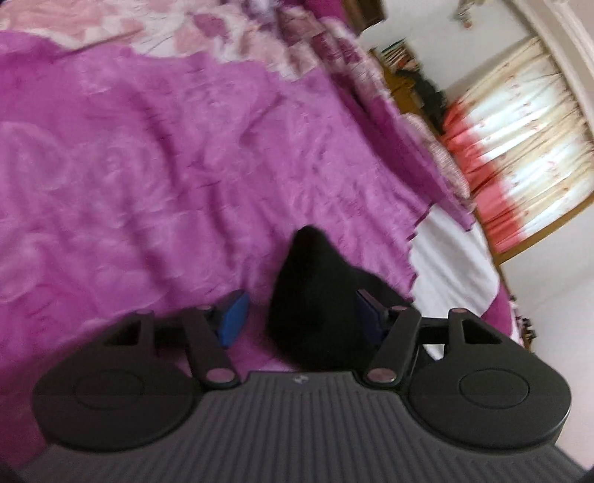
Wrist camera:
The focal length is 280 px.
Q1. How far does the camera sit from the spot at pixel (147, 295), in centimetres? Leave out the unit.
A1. 10.7

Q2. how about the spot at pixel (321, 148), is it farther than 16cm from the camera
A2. Yes.

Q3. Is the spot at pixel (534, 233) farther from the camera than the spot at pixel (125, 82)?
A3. Yes.

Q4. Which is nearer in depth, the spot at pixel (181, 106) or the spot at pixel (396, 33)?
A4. spot at pixel (181, 106)

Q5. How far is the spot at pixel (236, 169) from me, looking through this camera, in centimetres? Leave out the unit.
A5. 19.5

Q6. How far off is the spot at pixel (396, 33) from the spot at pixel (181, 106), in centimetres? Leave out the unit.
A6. 249.9

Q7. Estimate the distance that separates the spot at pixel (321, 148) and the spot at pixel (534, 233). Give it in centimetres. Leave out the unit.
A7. 295.7

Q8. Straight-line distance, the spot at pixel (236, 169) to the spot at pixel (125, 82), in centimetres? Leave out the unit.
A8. 10.6

